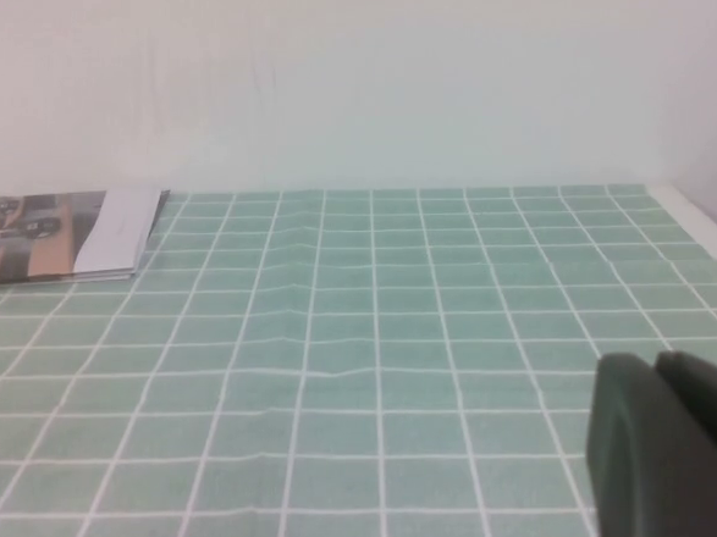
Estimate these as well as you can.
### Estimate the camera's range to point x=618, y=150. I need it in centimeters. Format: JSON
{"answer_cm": 76.7}

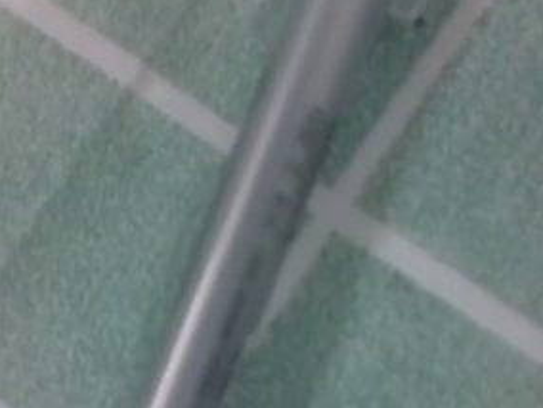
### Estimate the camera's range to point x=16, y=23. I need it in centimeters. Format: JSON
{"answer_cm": 13.2}

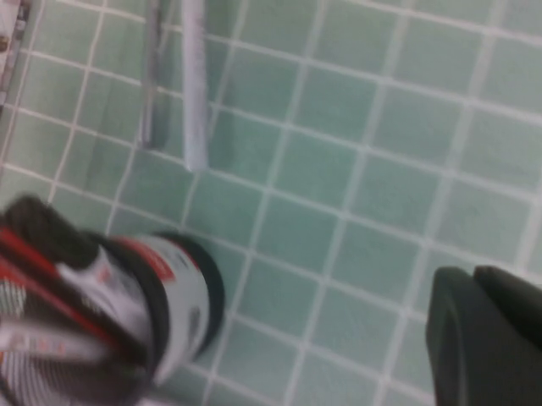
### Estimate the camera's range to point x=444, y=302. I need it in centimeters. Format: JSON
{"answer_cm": 10.5}

